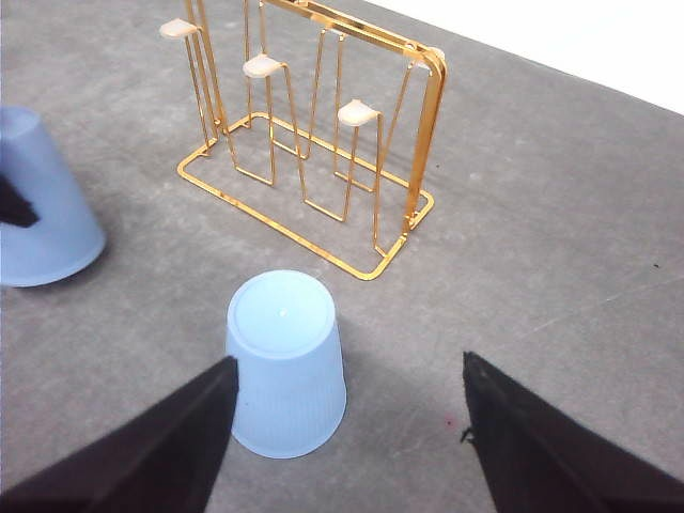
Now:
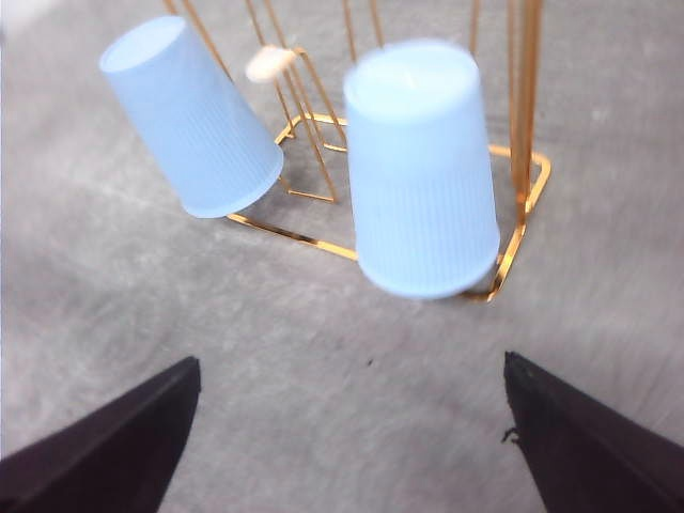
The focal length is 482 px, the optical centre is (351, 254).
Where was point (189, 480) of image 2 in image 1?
[109, 359]
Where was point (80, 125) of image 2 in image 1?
[50, 59]
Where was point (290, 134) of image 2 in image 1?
[246, 124]
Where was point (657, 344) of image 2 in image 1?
[468, 328]
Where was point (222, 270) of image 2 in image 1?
[166, 213]
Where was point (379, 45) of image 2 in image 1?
[336, 79]
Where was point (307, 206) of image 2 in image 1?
[248, 183]
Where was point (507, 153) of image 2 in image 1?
[406, 185]
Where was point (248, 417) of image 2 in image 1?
[168, 323]
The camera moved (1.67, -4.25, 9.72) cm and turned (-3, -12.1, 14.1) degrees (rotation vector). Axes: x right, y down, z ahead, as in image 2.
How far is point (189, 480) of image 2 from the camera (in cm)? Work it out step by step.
In image 1: (109, 359)
Lens distortion: small
Corrected for the turn = (109, 359) rotated by (3, 12.1, -14.1) degrees = (253, 366)
Parallax in y = 366 − 480 = -114 px
Pixels from centre = 366 − 254 = 112 px
Depth = (focal length × move down − pixels from centre × move ahead) / parallax = (482 × (-4.25) − 112 × 9.72) / (-114) = (-2048.5 − 1088.64) / (-114) = -3137.14 / (-114) = 27.5 cm
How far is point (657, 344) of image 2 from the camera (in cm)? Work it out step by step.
In image 1: (468, 328)
Lens distortion: small
Corrected for the turn = (468, 328) rotated by (3, 12.1, -14.1) degrees = (594, 261)
Parallax in y = 261 − 344 = -83 px
Pixels from centre = 261 − 254 = 7 px
Depth = (focal length × move down − pixels from centre × move ahead) / parallax = (482 × (-4.25) − 7 × 9.72) / (-83) = (-2048.5 − 68.04) / (-83) = -2116.54 / (-83) = 25.5 cm
